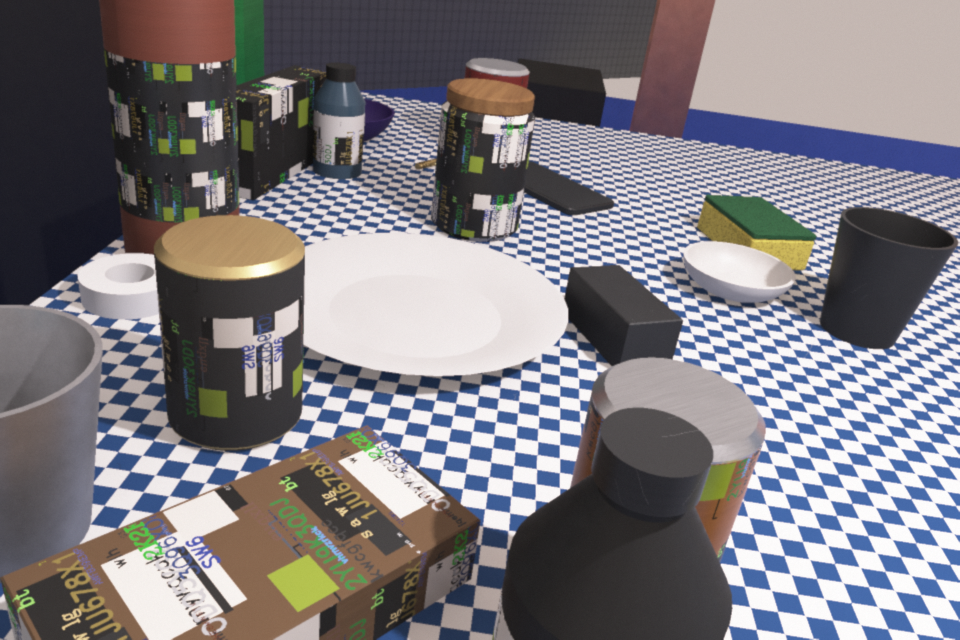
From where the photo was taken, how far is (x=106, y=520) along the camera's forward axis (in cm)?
37.2

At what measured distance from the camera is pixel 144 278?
0.569m

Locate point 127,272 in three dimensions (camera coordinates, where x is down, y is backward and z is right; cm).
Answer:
(-3.4, -56.5, -25.3)

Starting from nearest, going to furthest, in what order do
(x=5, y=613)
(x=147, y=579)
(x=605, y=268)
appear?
(x=147, y=579) → (x=5, y=613) → (x=605, y=268)

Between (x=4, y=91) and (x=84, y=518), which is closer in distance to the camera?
(x=84, y=518)

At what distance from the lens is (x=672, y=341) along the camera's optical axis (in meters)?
0.550

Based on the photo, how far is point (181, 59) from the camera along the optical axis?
1.740 ft

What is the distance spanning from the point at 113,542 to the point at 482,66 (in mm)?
703

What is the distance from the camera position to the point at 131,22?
516 millimetres

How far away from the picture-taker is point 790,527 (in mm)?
427

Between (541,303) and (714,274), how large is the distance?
20.7cm

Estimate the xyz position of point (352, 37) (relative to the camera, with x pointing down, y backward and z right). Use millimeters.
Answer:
(-1467, -4083, -662)

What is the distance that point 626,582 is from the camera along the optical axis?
20.4cm

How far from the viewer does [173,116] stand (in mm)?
546

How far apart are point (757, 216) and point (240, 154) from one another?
0.497m

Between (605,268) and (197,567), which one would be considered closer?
(197,567)

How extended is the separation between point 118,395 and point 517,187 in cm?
38.8

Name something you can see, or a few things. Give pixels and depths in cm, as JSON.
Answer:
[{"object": "block", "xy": [620, 314], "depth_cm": 53.9}, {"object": "phone", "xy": [563, 192], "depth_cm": 85.2}]
